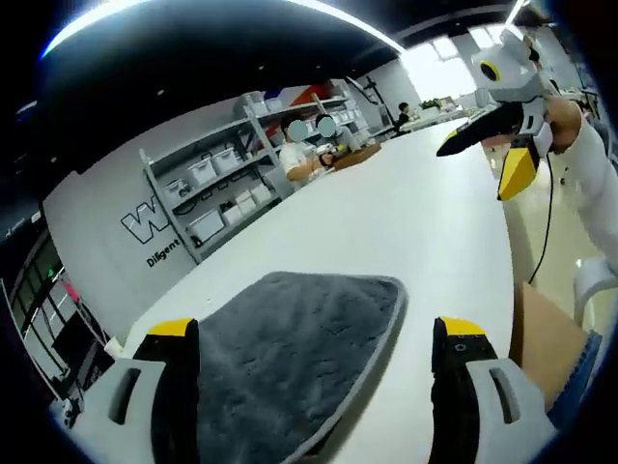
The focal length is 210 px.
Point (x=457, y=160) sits 0.46 m from the camera.
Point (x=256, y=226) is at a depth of 1.06 m.
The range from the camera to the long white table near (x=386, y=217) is 0.40 m.
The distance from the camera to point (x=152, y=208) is 2.04 m.
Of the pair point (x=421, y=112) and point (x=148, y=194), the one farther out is point (x=421, y=112).
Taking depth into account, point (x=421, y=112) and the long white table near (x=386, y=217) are 3.54 m apart.
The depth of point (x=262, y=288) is 0.38 m.
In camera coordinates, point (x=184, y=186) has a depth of 1.94 m.
